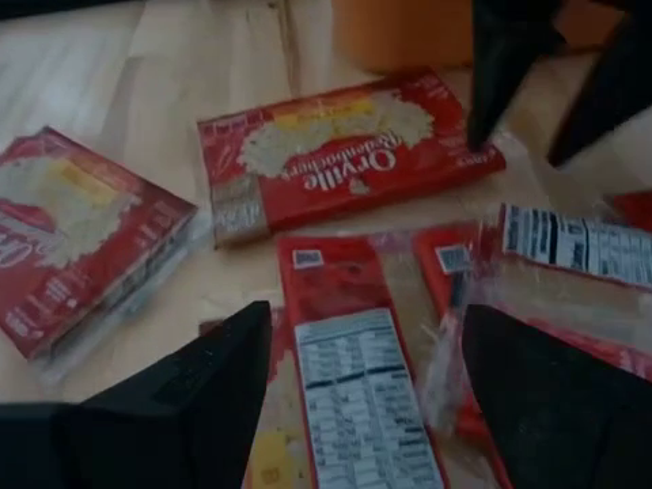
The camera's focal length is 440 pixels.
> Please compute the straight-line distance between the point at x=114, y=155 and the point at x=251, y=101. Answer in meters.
0.10 meters
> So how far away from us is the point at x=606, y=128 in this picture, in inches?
8 inches
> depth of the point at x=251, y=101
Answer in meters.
0.32 meters
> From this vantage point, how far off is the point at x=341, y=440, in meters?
0.14 meters
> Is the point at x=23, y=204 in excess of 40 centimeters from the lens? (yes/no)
no
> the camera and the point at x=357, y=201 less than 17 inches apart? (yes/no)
yes
